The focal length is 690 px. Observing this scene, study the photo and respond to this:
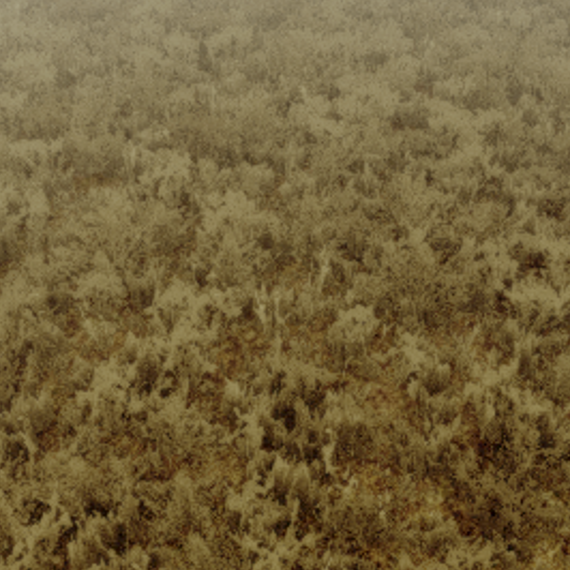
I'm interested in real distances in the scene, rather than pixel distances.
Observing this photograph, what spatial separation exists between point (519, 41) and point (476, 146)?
12.5ft

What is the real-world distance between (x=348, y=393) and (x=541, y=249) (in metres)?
2.23

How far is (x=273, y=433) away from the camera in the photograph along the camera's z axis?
4.72 meters

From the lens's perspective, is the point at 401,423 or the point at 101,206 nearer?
the point at 401,423

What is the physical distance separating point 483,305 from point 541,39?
17.7ft

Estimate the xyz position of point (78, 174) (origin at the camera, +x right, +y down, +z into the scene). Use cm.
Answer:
(-222, -123, 749)

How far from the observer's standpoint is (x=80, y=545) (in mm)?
3925

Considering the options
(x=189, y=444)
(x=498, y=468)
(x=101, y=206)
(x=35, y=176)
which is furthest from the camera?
(x=35, y=176)

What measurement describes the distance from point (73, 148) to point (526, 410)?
5205 millimetres

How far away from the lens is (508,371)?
4.64 meters

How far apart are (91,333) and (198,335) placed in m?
0.92

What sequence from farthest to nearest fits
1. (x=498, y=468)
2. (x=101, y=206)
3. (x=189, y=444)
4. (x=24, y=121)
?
(x=24, y=121)
(x=101, y=206)
(x=189, y=444)
(x=498, y=468)

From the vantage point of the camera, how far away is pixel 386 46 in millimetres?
9530

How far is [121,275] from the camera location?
5.81 meters

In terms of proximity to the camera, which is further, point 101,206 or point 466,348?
point 101,206

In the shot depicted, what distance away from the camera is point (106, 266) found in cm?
565

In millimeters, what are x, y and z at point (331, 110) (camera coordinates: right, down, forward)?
(577, -2158, 8163)

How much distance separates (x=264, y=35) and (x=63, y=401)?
6860mm

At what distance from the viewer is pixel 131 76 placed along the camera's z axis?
30.1ft

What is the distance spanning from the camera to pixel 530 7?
10.8 meters

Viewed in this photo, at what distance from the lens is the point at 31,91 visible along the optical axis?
847 centimetres

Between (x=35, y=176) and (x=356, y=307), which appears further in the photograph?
(x=35, y=176)

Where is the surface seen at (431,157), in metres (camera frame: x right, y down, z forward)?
(1.60, -1.41, 7.24)
